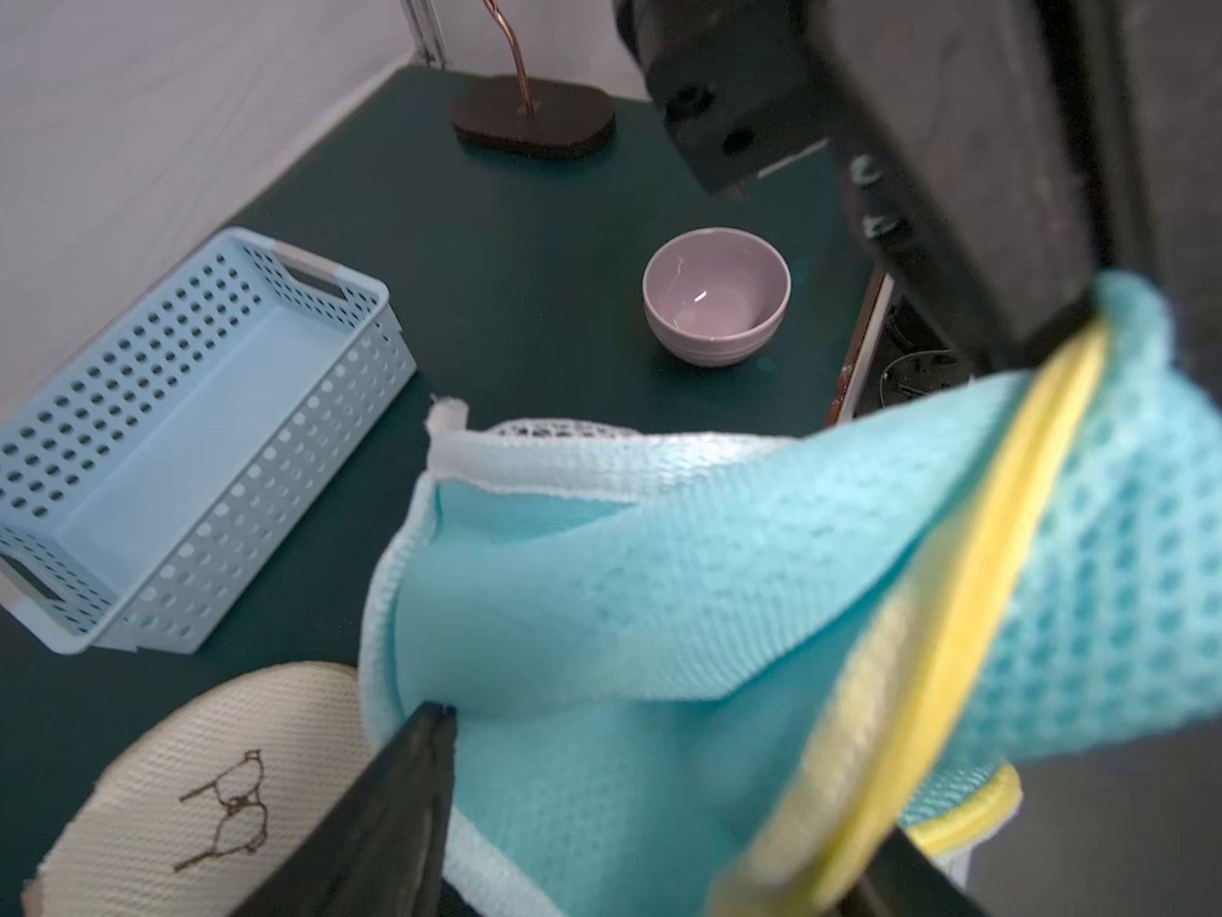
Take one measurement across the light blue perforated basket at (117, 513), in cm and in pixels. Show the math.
Actual size ≈ 22.4 cm
Edges: (94, 342), (281, 540)
Size in pixels = √((281 − 94)² + (540 − 342)²) = 272 px
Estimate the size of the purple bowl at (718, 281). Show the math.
Actual size ≈ 11.3 cm
Edges: (644, 297), (788, 297)
Size in pixels = 788 − 644 = 144 px
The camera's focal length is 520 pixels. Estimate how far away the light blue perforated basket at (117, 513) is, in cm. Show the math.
Distance = focal length × actual size ÷ size in pixels = 520 × 22.4 ÷ 272 = 42.8 cm
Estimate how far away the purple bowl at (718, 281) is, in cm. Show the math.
Distance = focal length × actual size ÷ size in pixels = 520 × 11.3 ÷ 144 = 40.8 cm
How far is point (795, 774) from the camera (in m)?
0.058
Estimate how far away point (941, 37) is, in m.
0.062
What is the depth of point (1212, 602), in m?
0.047
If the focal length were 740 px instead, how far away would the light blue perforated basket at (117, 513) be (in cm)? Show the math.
Distance = focal length × actual size ÷ size in pixels = 740 × 22.4 ÷ 272 = 60.9 cm
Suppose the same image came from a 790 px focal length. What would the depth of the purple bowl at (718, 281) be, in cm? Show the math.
Distance = focal length × actual size ÷ size in pixels = 790 × 11.3 ÷ 144 = 62.0 cm
